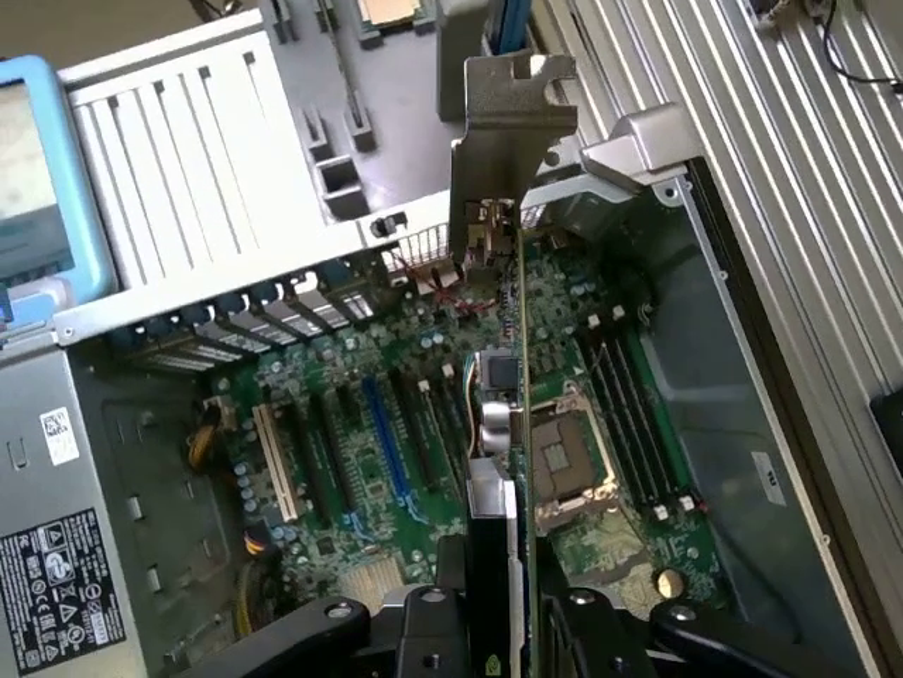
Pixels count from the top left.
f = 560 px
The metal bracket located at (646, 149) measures 3.8 centimeters across.
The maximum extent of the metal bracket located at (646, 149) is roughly 5.8 centimeters.
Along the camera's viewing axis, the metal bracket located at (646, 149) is 28.8 centimeters out.
